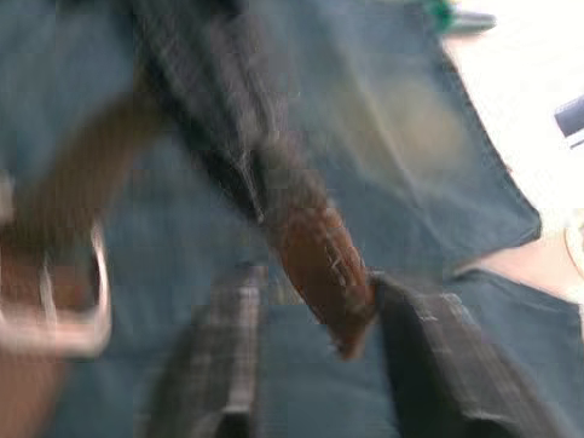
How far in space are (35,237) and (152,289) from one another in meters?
0.054

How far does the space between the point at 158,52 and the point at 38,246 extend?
0.101 meters

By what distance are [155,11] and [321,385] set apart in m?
0.191

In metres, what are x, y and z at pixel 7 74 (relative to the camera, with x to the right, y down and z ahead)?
(-0.124, -0.063, 0.205)

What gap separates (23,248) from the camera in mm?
167

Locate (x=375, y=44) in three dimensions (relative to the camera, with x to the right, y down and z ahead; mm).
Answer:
(72, -150, 410)

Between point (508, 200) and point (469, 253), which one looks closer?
point (469, 253)

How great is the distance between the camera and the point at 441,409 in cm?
6.3

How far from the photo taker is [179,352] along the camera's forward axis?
0.066 meters

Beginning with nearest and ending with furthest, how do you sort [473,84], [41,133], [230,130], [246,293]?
[246,293]
[230,130]
[41,133]
[473,84]

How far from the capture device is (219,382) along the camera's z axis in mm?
61

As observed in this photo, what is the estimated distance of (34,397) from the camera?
0.156 meters

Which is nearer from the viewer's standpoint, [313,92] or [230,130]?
[230,130]

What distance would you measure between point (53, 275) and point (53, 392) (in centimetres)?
4.3

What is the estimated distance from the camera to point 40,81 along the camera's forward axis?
214 millimetres

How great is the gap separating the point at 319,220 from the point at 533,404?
5.2 cm

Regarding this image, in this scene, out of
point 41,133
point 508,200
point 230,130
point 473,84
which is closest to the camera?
point 230,130

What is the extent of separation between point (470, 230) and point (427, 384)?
1.016 feet

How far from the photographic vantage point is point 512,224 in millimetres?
399

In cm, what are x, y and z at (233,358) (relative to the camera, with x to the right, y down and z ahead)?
(-0.8, 1.9, 6.5)

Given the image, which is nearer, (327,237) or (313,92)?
(327,237)

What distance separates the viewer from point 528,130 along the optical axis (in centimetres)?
52.5

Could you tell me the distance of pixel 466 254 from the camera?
33.8 cm
